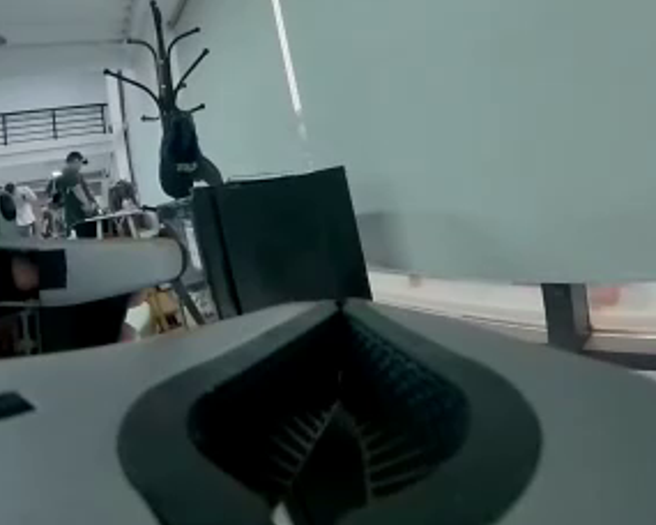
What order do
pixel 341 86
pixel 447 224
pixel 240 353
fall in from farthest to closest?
pixel 341 86, pixel 447 224, pixel 240 353

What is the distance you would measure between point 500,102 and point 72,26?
373.2 cm

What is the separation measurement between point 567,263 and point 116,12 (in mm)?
3702

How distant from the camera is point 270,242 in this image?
747mm

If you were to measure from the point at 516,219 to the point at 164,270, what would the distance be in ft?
2.484

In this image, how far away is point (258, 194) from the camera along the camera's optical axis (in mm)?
719

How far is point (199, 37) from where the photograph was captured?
1.887 meters

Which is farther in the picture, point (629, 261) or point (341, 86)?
point (341, 86)

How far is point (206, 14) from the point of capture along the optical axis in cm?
170.4

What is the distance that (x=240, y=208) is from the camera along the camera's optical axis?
69.7 centimetres

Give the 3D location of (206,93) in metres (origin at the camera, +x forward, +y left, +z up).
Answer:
(2.013, 0.823, 1.049)

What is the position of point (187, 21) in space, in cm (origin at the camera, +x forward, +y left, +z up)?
(200.1, 107.2, 164.5)

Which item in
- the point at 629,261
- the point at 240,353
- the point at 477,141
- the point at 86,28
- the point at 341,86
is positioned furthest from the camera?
the point at 86,28

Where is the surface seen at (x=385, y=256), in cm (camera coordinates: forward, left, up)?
(114.3, -18.5, 1.5)

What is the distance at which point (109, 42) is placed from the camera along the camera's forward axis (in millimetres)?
2816

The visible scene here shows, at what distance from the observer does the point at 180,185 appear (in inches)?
41.02

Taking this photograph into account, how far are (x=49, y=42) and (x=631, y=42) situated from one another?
14.099ft

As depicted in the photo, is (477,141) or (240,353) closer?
(240,353)

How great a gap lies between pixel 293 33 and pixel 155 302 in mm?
1832

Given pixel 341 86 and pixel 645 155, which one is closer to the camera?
pixel 645 155

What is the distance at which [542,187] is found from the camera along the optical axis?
0.653m

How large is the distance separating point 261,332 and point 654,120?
708 millimetres

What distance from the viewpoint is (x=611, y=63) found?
0.435m
